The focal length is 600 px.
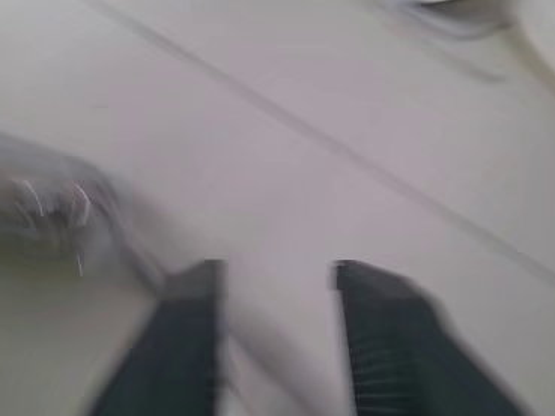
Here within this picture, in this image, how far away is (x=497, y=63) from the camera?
0.347 metres

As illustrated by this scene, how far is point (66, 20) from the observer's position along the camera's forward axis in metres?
0.279

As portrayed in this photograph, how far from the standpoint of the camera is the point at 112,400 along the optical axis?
6.4 cm

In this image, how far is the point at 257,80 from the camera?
289mm

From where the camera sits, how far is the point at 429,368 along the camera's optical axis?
0.069 meters

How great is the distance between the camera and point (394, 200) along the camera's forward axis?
0.265m

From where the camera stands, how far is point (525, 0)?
13.33 inches

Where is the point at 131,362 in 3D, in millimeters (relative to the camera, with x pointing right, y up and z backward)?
(-17, -18, -68)

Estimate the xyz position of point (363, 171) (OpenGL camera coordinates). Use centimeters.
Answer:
(3.8, 1.6, -27.1)

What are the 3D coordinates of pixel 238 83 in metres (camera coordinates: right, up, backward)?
(-0.019, 0.059, -0.285)

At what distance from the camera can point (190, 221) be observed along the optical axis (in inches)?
8.63

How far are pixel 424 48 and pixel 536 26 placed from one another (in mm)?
59

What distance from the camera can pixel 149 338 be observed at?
0.233ft

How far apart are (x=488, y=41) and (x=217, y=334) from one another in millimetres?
329
